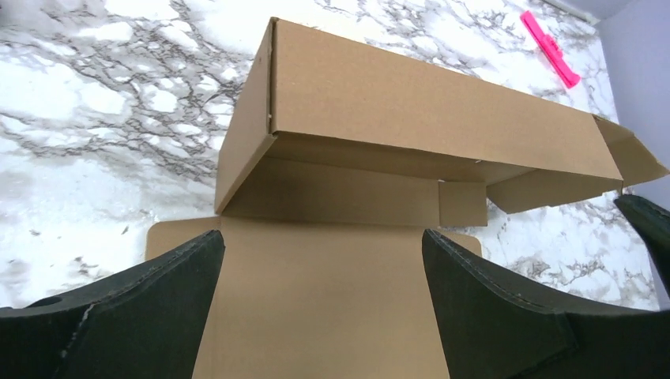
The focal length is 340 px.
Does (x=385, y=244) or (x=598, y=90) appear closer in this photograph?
(x=385, y=244)

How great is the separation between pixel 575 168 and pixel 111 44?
377mm

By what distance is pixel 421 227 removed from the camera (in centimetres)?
40.2

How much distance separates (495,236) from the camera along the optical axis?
1.495 feet

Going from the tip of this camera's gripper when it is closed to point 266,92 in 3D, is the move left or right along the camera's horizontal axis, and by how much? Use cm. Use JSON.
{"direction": "left", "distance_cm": 2.5}

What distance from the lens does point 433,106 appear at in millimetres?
187

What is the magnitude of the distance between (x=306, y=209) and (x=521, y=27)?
1.752 feet

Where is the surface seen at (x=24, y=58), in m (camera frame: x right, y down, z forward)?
(-0.243, -0.104, 0.263)

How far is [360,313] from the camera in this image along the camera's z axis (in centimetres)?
34.4

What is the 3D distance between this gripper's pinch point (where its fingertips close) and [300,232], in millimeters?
187

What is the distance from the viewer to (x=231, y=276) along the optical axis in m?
0.30

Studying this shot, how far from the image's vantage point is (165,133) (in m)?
0.30

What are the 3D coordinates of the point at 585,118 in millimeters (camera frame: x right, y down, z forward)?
(189, -57, 258)

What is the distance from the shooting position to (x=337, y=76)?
16.6 cm

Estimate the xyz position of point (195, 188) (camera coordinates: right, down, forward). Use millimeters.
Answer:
(-125, -4, 300)

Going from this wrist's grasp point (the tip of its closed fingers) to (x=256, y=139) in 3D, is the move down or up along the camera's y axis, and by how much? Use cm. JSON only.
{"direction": "up", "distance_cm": 4.4}

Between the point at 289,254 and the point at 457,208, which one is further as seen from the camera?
the point at 457,208

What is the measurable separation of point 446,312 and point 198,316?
0.09 m

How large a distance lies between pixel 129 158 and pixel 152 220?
2.17 inches

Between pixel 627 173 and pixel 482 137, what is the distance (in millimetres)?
228

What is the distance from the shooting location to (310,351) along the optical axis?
31.3 cm

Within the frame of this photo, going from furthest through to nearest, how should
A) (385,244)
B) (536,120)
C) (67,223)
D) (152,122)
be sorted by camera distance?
(385,244)
(152,122)
(67,223)
(536,120)

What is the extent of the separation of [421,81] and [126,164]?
0.24 m

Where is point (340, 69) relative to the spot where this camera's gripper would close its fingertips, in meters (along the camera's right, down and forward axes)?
(0.008, -0.080, 0.019)

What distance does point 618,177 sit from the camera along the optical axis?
0.25 meters

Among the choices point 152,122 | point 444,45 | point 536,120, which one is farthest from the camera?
point 444,45

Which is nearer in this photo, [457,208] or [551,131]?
[551,131]
